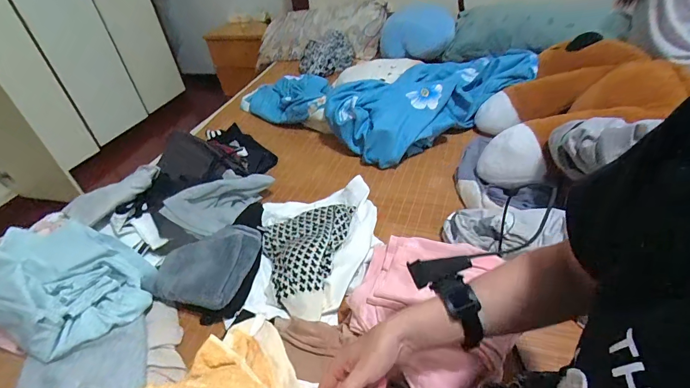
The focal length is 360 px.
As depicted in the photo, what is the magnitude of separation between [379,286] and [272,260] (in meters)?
0.274

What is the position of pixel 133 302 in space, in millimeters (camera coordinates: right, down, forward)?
(-397, 204, 671)

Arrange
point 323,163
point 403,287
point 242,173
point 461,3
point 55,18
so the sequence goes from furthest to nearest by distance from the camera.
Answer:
point 461,3 > point 55,18 > point 323,163 > point 242,173 > point 403,287

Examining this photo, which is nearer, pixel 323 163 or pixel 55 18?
pixel 323 163

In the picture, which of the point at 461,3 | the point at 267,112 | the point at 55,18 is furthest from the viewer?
the point at 461,3

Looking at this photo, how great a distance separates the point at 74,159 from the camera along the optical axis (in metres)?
1.906

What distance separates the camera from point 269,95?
1350 mm

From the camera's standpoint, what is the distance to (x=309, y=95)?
1.175 m

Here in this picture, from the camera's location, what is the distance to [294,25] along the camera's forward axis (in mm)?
1693

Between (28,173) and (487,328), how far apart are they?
2.079 meters

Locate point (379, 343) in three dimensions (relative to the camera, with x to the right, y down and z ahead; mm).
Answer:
(41, 175, 419)

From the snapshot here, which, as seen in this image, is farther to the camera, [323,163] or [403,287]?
[323,163]

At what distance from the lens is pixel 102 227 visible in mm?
770

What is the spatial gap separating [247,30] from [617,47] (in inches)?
76.37

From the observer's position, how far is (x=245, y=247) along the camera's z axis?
0.706 meters

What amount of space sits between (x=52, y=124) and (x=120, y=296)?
5.306 ft

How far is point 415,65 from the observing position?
1.304m

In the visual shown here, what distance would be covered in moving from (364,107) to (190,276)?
2.086ft

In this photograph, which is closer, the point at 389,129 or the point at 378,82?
the point at 389,129

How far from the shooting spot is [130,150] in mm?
2169

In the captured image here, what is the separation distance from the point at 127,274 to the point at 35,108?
1559mm

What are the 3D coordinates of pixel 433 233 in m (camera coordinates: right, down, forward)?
(0.204, 0.092, 0.818)

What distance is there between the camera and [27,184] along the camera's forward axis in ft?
5.543
